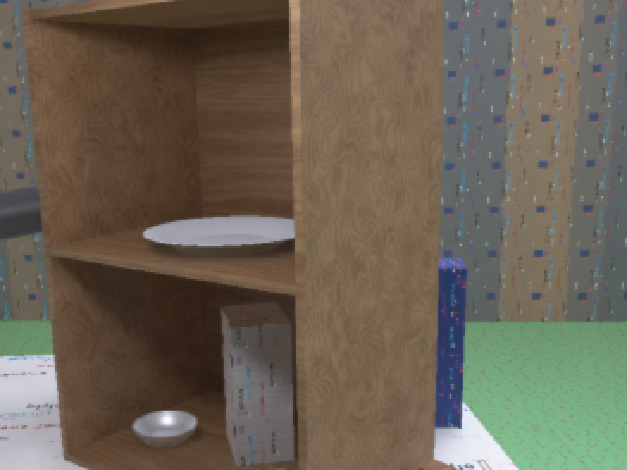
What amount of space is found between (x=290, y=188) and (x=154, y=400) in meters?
0.338

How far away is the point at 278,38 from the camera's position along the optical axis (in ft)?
3.201

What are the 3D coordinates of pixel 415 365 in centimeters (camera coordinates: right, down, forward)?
(11.2, 14.4, 88.0)

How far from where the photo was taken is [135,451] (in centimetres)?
93.9

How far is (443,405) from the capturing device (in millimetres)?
1028

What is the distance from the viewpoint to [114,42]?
94.0 cm

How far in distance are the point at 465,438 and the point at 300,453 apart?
35.3 cm

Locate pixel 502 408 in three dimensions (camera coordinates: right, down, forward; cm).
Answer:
(66.5, 61.7, 285.9)

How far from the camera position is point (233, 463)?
0.909 m

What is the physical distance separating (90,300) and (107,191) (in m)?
0.133

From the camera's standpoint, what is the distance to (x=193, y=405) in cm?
108.2

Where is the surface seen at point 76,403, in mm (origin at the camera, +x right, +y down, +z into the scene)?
(-287, 204, 935)

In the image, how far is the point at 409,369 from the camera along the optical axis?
867 mm

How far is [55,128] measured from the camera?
879mm

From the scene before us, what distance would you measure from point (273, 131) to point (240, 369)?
0.305 metres

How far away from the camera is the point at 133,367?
3.310ft
